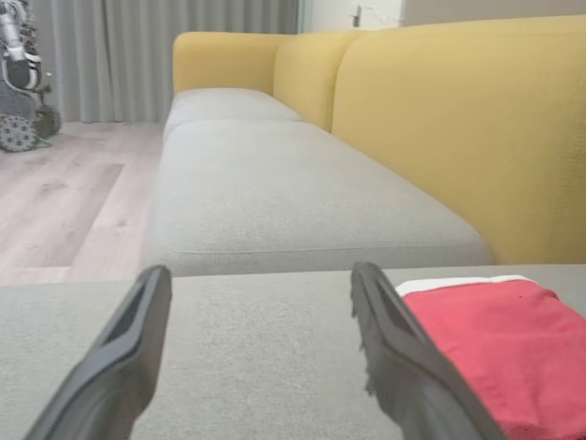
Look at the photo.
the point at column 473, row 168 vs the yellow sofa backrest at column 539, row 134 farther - the point at column 473, row 168
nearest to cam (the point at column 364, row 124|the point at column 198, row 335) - the point at column 198, row 335
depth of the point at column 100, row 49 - 3.4 m
